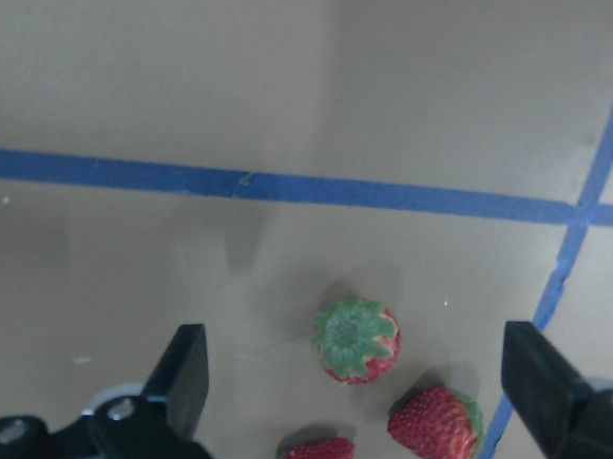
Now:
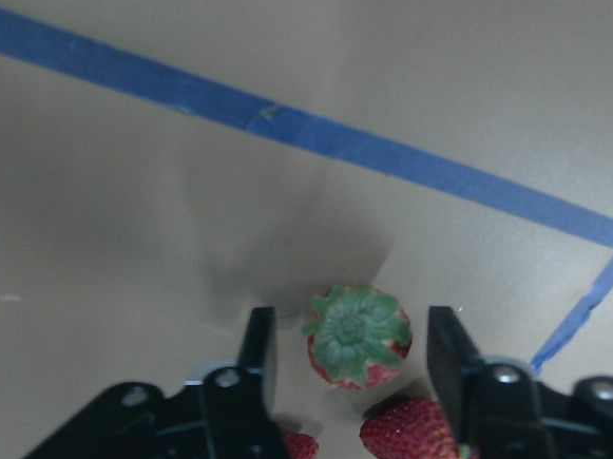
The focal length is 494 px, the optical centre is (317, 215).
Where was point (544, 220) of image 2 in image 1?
[493, 214]
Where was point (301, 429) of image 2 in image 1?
[337, 434]
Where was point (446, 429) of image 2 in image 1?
[458, 410]
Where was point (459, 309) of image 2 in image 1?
[444, 303]
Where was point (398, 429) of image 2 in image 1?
[416, 417]
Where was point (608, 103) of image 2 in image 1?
[514, 112]
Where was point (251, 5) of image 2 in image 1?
[214, 108]
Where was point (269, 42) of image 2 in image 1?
[233, 130]
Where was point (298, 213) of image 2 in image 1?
[287, 251]
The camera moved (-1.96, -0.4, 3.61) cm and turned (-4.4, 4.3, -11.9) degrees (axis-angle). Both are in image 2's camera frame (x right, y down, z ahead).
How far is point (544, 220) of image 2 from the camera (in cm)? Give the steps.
In image 1: (493, 214)
Lens distortion: small
Without the rotation = (493, 214) rotated by (4.4, -4.3, 11.9) degrees = (453, 208)
Disparity in x = 453 - 544 = -91 px
Pixels from centre = 453 - 317 = 136 px
Depth = (focal length * move right - pixels from centre * move ahead) / disparity = (494 * (-1.96) - 136 * 3.61) / (-91) = (-968.24 - 490.96) / (-91) = -1459.2 / (-91) = 16.0 cm
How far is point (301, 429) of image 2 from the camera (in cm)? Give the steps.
In image 1: (337, 434)
Lens distortion: small
Without the rotation = (337, 434) rotated by (4.4, -4.3, 11.9) degrees = (260, 387)
Disparity in y = 387 - 429 = -42 px
Pixels from centre = 387 - 215 = 172 px
Depth = (focal length * move down - pixels from centre * move ahead) / disparity = (494 * (-0.4) - 172 * 3.61) / (-42) = (-197.6 - 620.92) / (-42) = -818.52 / (-42) = 19.5 cm
